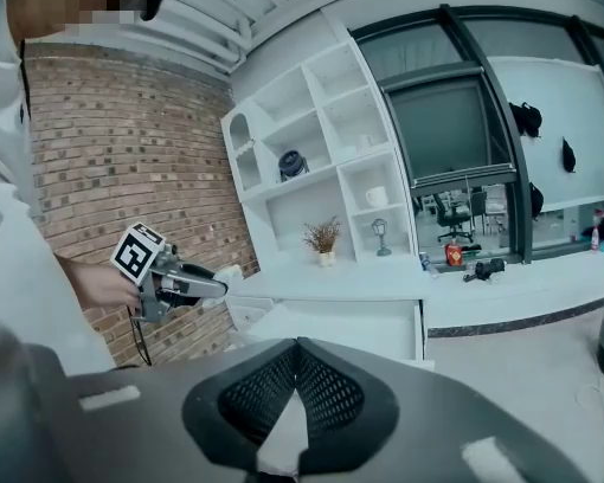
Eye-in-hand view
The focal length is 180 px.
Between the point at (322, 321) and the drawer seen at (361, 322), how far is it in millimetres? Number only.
158
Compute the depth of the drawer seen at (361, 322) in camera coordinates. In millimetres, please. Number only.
605
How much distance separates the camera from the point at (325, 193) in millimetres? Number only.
1171
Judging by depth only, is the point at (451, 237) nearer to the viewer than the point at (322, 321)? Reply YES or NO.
NO.
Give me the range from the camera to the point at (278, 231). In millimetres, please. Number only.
1420
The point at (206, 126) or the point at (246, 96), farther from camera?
point at (246, 96)
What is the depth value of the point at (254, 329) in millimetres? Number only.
593
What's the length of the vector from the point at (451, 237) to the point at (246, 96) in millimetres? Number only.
2121
